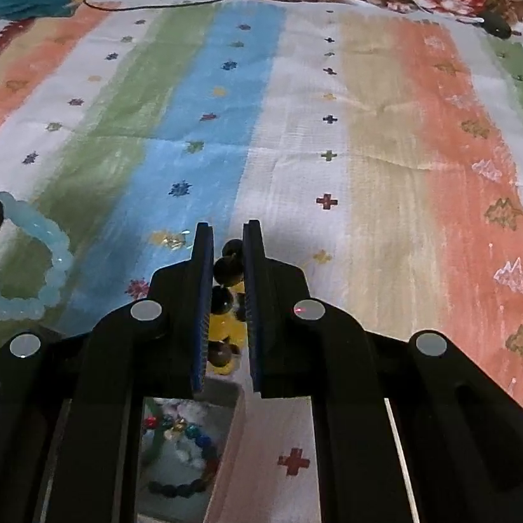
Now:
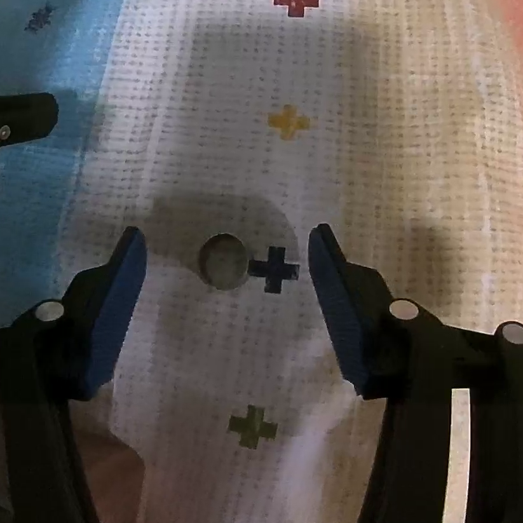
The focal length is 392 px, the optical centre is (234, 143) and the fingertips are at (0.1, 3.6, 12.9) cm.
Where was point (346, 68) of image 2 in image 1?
[349, 235]
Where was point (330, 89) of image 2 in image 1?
[341, 244]
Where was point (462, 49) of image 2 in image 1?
[406, 224]
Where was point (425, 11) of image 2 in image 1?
[389, 207]
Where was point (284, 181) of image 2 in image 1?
[319, 284]
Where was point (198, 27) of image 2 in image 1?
[279, 211]
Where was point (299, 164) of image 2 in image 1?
[326, 276]
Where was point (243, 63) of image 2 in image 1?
[301, 229]
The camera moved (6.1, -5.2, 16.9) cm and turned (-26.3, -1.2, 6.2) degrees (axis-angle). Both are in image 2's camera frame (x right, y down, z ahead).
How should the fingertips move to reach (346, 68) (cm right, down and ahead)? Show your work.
Match in image 1: (349, 235)
Lens distortion: too large to triangulate
Estimated depth: about 15.4 cm
Right of the camera: about 4.6 cm
Down from the camera: about -3.1 cm
From the fingertips = (right, down, depth) - fingertips = (4.6, -3.1, 15.4) - (0.1, 3.6, 12.9) = (4.5, -6.7, 2.5) cm
Between the fingers? no
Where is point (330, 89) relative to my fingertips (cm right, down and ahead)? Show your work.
Match in image 1: (341, 244)
Lens distortion: too large to triangulate
Estimated depth: about 15.3 cm
Right of the camera: about 3.9 cm
Down from the camera: about -2.2 cm
From the fingertips = (right, down, depth) - fingertips = (3.9, -2.2, 15.3) - (0.1, 3.6, 12.9) = (3.8, -5.8, 2.4) cm
Between the fingers? no
